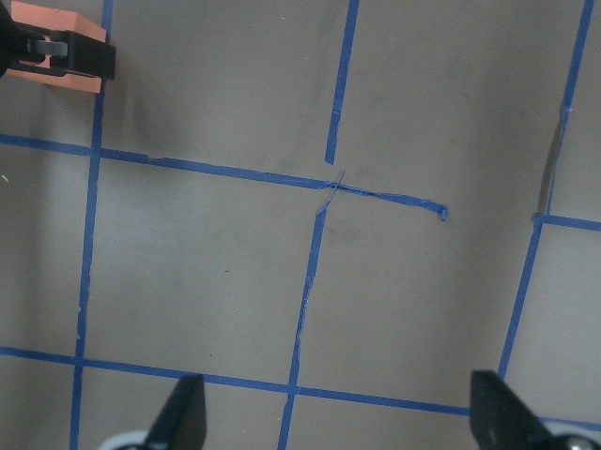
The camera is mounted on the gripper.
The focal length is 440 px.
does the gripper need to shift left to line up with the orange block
yes
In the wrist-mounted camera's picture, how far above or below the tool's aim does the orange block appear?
8.5 in up
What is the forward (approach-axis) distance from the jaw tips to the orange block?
around 9.2 in
